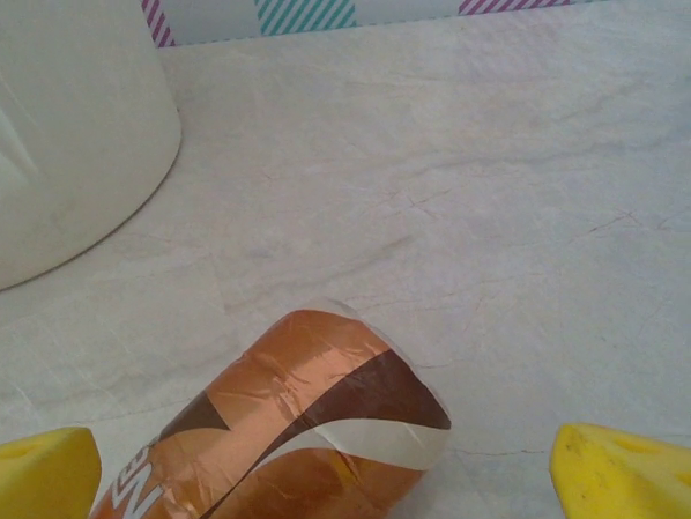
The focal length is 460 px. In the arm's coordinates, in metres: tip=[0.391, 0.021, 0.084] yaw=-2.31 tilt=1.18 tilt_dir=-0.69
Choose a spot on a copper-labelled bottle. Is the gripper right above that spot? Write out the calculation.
Copper-labelled bottle: pixel (299, 451)
Where the gripper would land: (331, 472)
Gap right in the picture ≈ -0.008 m
Gap up in the picture ≈ 0.004 m
Picture right, in the arm's axes = (cos(yaw), sin(yaw)) = (cos(-2.31), sin(-2.31)) = (-0.674, -0.739)
Picture up, in the arm's axes = (-sin(yaw), cos(yaw)) = (0.739, -0.674)
Move = gap right * picture right + gap up * picture up = -0.008 * (-0.674, -0.739) + 0.004 * (0.739, -0.674) = (0.008, 0.003) m
Goal = tip + move = (0.391, 0.021) + (0.008, 0.003) = (0.399, 0.024) m
Distance to move = sqrt(0.008^2 + 0.003^2) = 0.009 m
Lined up (within 0.02 m)? 0.009 < 0.02, so yes
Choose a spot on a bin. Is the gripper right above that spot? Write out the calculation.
Bin: pixel (44, 139)
Where the gripper would land: (331, 472)
Gap right in the picture ≈ -0.124 m
Gap up in the picture ≈ 0.144 m
Picture right, in the arm's axes = (cos(yaw), sin(yaw)) = (cos(-2.31), sin(-2.31)) = (-0.674, -0.739)
Picture up, in the arm's axes = (-sin(yaw), cos(yaw)) = (0.739, -0.674)
Move = gap right * picture right + gap up * picture up = -0.124 * (-0.674, -0.739) + 0.144 * (0.739, -0.674) = (0.190, -0.005) m
Goal = tip + move = (0.391, 0.021) + (0.190, -0.005) = (0.581, 0.016) m
Distance to move = sqrt(0.190^2 + (-0.005)^2) = 0.190 m
Lined up (within 0.02 m)? 0.190 >= 0.02, so no
